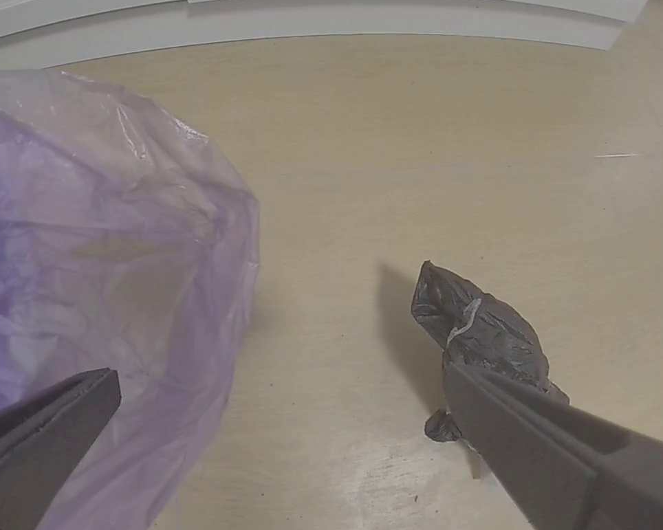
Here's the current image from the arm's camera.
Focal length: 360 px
<question>What is the true 3D distance from the spot at 397,381 to the spot at 600,232? In cm, please. Roughly is fine.</question>
<answer>32 centimeters</answer>
<question>Depth to the spot at 397,381, please. In cm, please. Roughly is fine.</question>
<answer>32 centimeters</answer>
<question>How far back from the lens is the spot at 366,470? In cm, please. Roughly is fine.</question>
<answer>29 centimeters</answer>
<question>Is the spot at 600,232 nearer to the camera than the spot at 348,29, or the other way round?</question>
<answer>the spot at 600,232</answer>
